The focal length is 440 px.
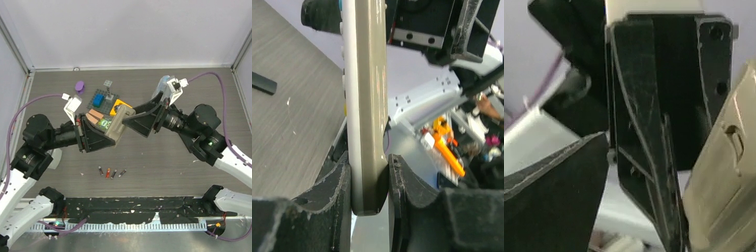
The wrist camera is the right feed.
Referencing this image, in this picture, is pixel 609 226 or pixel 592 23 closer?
pixel 592 23

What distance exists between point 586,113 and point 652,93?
15.5 cm

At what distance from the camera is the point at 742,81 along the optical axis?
0.447 feet

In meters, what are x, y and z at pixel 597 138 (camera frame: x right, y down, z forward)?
(-0.009, 0.004, 0.149)

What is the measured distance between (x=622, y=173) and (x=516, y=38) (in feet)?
1.80

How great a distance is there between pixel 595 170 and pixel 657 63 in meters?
0.12

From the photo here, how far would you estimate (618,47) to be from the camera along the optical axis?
0.24 meters

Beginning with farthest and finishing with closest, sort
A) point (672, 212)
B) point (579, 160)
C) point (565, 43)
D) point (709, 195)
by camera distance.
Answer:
1. point (565, 43)
2. point (672, 212)
3. point (709, 195)
4. point (579, 160)

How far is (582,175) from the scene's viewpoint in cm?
13.5

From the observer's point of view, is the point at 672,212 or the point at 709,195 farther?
the point at 672,212

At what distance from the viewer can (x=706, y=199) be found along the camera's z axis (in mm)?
174

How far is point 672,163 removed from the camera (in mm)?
227

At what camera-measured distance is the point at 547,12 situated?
33.4 cm

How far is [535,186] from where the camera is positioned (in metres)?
0.11

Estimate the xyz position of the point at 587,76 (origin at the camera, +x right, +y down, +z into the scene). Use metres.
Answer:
(-0.031, -0.040, 0.368)

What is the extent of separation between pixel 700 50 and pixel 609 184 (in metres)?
0.35

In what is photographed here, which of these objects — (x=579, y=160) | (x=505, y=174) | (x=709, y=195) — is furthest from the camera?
(x=505, y=174)

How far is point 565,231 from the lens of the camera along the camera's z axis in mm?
124

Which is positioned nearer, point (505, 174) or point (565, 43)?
point (565, 43)

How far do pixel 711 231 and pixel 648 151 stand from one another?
0.217 feet

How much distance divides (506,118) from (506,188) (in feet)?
2.38

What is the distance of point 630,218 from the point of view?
0.54 m

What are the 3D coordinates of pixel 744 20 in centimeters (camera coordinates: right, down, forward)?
(19.0, -17.7, 71.1)
